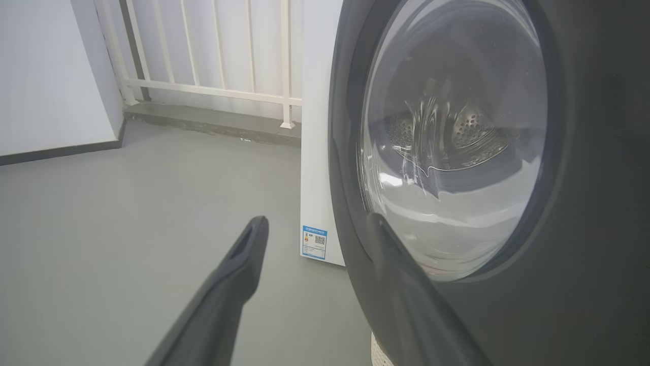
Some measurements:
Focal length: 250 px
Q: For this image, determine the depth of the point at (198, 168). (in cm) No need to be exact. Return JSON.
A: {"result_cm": 105}
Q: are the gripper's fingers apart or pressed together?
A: they're apart, with a gap between them.
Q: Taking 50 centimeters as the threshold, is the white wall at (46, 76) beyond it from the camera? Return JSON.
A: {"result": true}
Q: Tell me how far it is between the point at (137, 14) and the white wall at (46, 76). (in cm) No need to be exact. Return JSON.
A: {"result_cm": 46}
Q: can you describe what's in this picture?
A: a gripper's two dark fingers reach out in front of a front-loading washing machine with its round glass door, on a grey floor with a white railing and walls behind.
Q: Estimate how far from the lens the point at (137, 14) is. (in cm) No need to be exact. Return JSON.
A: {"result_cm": 110}
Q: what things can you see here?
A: washing machine, its round door, blue and white sticker, white railing, grey floor, white walls, gripper fingers
